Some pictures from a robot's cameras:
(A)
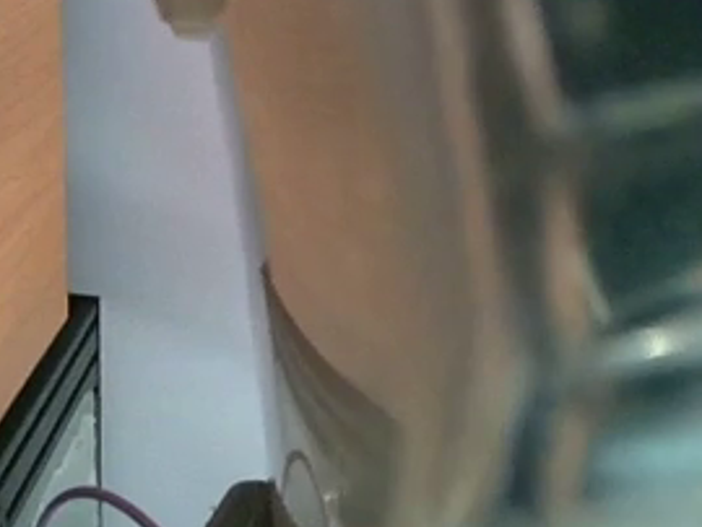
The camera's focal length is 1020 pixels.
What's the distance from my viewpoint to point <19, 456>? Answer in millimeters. 614 mm
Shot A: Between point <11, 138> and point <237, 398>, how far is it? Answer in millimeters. 312 mm
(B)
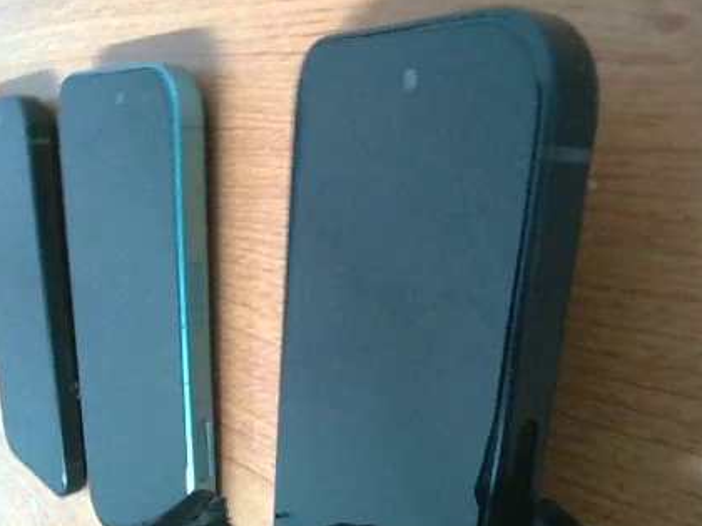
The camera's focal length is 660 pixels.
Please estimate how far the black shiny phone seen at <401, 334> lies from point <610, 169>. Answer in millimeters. 37 mm
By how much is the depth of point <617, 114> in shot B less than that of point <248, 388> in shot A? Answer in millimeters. 698 mm
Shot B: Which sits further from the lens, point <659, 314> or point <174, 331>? point <174, 331>
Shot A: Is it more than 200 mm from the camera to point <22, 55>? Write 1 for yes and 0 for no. 1
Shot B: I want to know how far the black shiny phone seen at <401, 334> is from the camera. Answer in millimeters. 94 mm
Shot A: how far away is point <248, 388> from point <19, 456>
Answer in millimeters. 212 mm
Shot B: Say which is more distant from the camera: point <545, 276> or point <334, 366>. point <334, 366>
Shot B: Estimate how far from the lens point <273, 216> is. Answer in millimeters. 146 mm
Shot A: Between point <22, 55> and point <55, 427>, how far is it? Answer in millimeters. 264 mm
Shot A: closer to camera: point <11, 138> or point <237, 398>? point <11, 138>
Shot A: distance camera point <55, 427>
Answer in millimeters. 688 mm
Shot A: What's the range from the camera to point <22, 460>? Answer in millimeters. 620 mm
